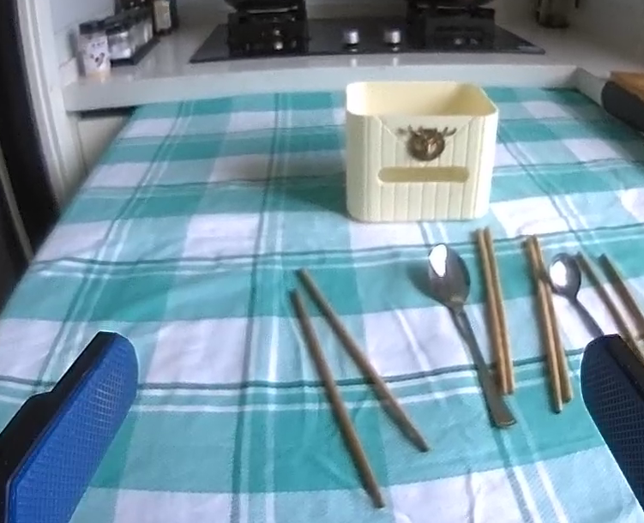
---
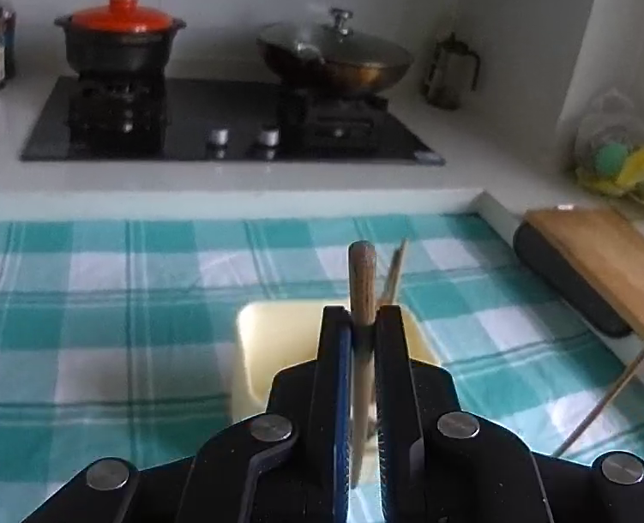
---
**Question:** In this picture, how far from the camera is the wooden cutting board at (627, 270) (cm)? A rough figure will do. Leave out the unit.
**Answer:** 70

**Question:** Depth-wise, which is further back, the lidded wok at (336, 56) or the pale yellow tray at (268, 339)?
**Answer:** lidded wok

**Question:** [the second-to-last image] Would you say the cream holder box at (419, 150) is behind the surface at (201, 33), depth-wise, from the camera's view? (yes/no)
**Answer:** No

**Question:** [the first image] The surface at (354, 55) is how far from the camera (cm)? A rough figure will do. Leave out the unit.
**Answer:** 99

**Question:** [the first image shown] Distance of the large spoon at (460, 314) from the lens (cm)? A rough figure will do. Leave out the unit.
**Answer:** 45

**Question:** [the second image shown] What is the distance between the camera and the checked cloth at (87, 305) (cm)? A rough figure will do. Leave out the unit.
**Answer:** 60

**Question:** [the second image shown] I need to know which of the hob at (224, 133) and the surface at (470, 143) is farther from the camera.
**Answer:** surface at (470, 143)

